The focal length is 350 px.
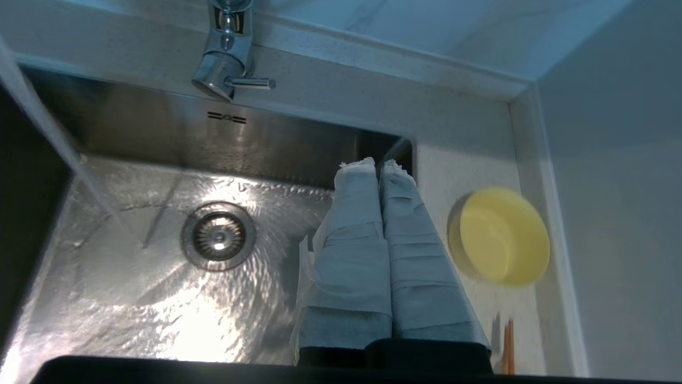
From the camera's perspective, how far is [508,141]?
0.538m

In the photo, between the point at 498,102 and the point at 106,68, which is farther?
the point at 498,102

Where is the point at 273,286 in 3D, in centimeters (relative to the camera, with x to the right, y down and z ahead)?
(-11.2, 15.8, 58.1)

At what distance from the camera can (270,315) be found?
0.560 m

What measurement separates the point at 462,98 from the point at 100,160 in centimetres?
59.9

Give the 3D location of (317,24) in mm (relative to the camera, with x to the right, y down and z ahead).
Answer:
(-31, -220, 456)

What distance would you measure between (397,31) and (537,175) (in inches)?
11.17

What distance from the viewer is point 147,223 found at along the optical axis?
572mm

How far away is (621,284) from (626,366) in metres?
0.091

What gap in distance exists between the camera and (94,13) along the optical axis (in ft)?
1.395

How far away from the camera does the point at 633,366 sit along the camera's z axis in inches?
15.17

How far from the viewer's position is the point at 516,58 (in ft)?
1.644

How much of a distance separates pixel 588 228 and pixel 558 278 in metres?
0.075

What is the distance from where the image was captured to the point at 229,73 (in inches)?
14.69

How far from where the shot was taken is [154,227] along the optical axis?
0.572 metres

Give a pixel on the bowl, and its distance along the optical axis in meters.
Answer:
[502,234], 0.462 meters
